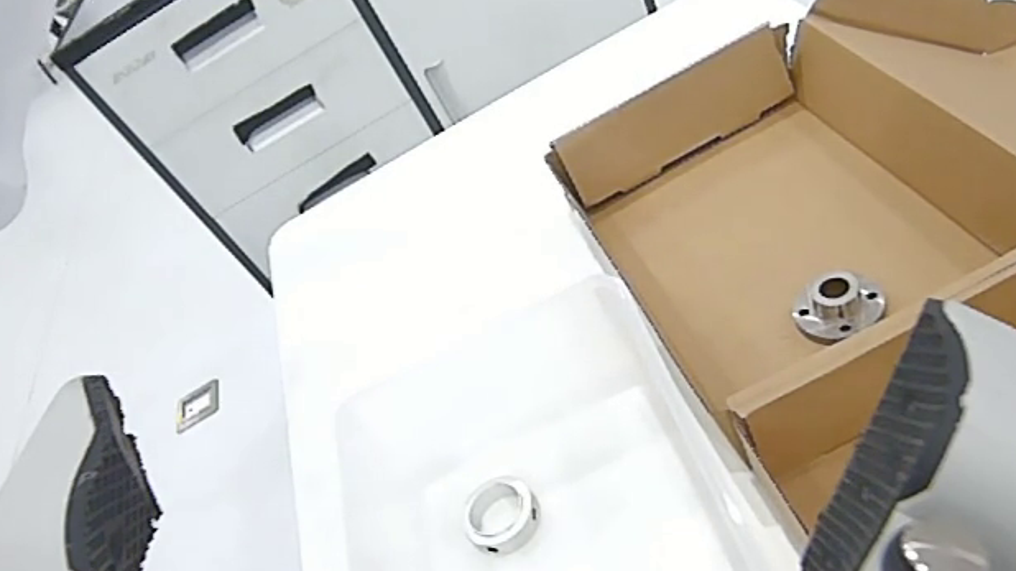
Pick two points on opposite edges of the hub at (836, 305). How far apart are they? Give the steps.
Physical size ≈ 5.4 cm
Edges: (800, 328), (873, 284)
Size in the image = √((873 − 800)² + (328 − 284)²) = 85 px
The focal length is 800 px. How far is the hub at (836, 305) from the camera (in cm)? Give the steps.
Depth = focal length × physical size / size in the image = 800 × 5.4 / 85 = 50.8 cm
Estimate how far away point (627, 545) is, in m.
0.462
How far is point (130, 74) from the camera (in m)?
1.012
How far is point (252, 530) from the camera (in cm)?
151.9
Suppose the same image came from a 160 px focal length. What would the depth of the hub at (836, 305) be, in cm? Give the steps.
Depth = focal length × physical size / size in the image = 160 × 5.4 / 85 = 10.2 cm
